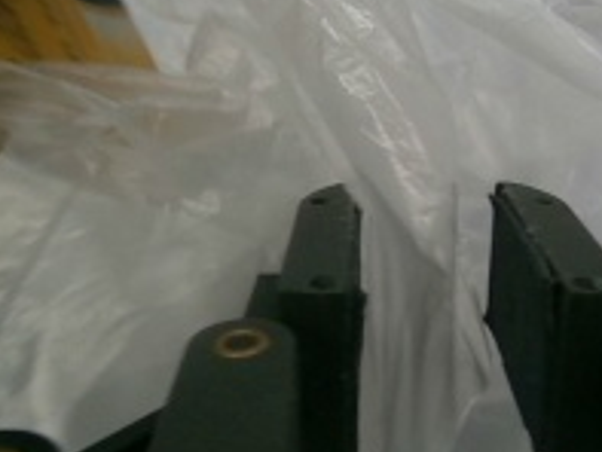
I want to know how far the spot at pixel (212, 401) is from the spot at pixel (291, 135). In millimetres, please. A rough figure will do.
about 89 millimeters
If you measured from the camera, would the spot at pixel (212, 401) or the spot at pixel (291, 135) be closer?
the spot at pixel (212, 401)
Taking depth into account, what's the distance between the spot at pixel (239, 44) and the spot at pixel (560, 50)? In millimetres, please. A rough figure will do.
about 79 millimeters
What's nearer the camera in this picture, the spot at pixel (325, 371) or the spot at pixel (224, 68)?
the spot at pixel (325, 371)
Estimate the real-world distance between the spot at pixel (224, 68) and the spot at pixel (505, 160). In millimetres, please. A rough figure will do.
about 70 millimeters
